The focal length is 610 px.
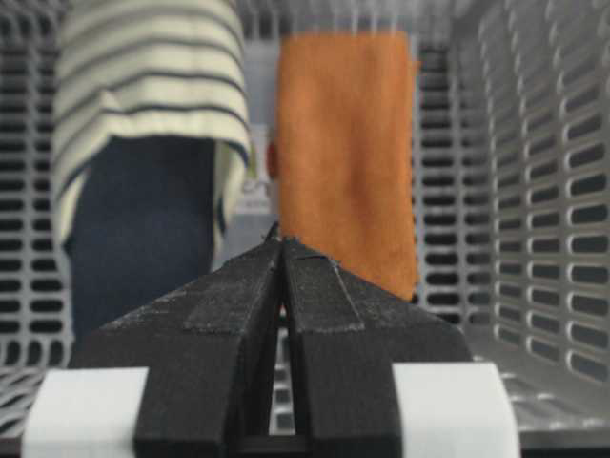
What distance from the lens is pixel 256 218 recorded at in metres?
0.35

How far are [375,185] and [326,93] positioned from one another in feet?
0.18

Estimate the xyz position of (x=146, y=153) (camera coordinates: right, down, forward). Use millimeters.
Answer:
(-81, -40, 334)

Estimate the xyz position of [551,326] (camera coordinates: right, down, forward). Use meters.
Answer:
(0.150, 0.059, 0.353)

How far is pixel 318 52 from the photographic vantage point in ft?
1.08

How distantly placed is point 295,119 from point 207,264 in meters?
0.09

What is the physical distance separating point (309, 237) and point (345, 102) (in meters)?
0.08

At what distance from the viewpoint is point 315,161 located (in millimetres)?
330

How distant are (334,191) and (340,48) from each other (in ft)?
0.26

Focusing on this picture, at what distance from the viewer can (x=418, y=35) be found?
0.44m

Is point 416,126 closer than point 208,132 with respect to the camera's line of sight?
No

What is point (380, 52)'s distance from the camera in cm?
32.7

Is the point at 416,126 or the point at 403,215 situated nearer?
the point at 403,215

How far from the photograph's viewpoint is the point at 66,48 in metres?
0.33

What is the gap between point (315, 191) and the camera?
0.33 meters

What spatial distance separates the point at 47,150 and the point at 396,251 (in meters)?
0.26

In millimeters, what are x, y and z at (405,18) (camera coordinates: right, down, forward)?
(77, -142, 417)

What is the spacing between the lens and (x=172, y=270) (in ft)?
1.06

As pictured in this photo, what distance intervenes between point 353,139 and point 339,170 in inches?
0.71

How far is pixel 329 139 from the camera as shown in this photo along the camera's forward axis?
0.33 metres
